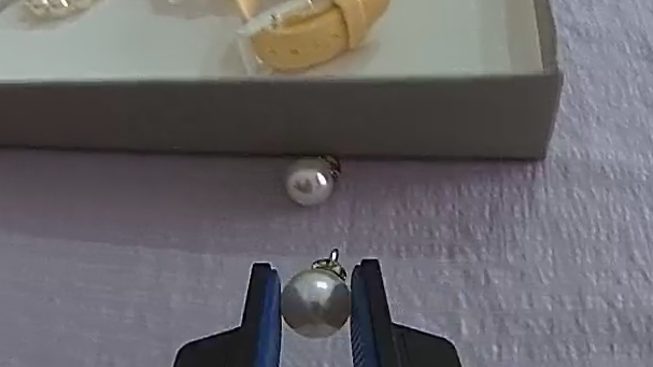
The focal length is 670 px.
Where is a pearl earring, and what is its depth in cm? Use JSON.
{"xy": [315, 307], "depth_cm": 11.9}
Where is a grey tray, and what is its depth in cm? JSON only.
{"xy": [157, 118], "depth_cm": 19.3}
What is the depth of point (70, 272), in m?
0.18
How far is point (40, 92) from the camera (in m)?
0.19
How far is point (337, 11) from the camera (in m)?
0.21
